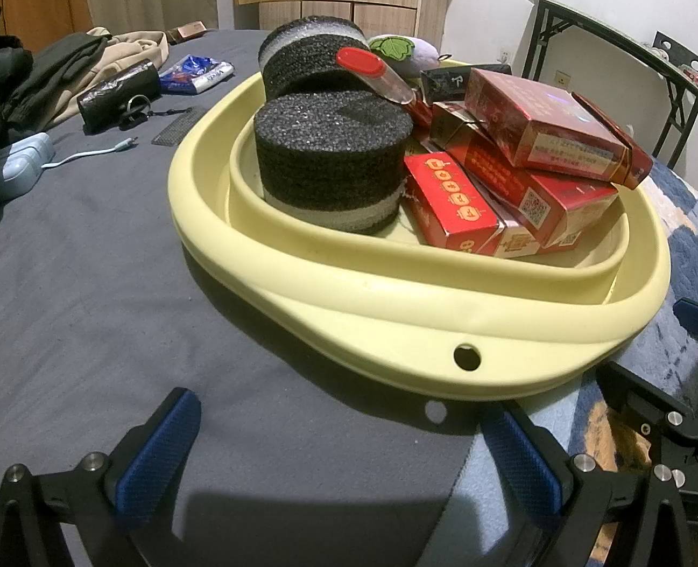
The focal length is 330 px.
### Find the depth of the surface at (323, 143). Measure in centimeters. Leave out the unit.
11.2

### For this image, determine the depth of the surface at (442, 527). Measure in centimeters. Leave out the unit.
7.7

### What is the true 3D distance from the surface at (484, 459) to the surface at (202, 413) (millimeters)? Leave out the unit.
95

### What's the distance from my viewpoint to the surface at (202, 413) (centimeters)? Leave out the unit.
9.7

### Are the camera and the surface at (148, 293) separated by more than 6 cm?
Yes.

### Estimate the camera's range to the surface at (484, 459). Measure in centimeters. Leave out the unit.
9.1

